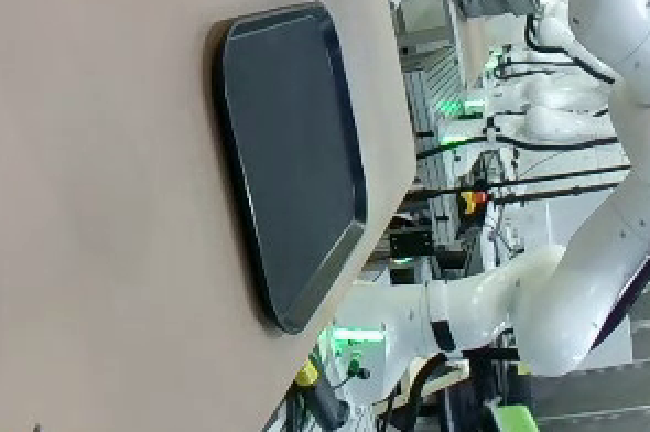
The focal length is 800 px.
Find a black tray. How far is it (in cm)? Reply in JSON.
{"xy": [278, 67], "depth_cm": 71.8}
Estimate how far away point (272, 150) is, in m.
0.677
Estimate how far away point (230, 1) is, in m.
0.647
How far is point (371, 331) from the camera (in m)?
1.165
